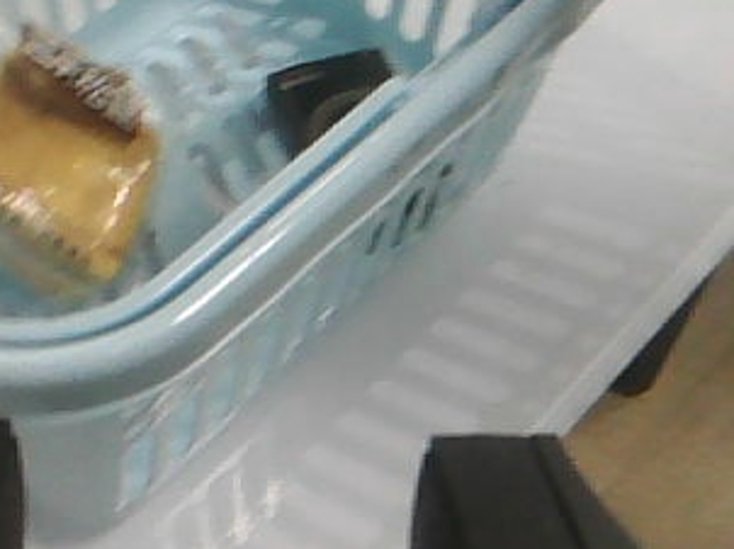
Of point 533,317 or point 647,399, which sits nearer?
point 533,317

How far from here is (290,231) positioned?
0.27 meters

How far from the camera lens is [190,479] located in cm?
42.9

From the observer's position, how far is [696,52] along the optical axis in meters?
0.57

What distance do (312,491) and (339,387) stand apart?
0.142ft

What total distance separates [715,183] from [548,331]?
0.361ft

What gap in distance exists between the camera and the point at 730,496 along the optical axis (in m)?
1.39

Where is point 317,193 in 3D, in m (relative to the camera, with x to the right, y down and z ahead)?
(-0.011, -0.019, 0.273)

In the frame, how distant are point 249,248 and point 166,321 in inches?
1.02

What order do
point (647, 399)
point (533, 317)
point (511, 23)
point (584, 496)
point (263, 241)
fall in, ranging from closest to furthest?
point (584, 496) → point (263, 241) → point (511, 23) → point (533, 317) → point (647, 399)

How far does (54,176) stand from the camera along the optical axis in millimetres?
417

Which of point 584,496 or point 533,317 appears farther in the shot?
point 533,317

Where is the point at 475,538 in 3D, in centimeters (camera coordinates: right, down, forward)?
(0.8, 2.1, 9.8)

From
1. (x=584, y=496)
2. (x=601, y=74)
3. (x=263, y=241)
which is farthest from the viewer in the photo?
(x=601, y=74)

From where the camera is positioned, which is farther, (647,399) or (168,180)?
(647,399)

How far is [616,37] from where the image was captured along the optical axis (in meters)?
0.57

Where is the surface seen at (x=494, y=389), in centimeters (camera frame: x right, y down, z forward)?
(4.8, 4.4, 46.5)

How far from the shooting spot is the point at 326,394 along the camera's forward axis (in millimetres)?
455

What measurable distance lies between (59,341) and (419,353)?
0.24m

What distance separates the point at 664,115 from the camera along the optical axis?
549 millimetres

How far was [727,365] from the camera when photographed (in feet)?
4.87

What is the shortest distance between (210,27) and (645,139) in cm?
20.0

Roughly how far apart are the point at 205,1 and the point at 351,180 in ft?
0.98
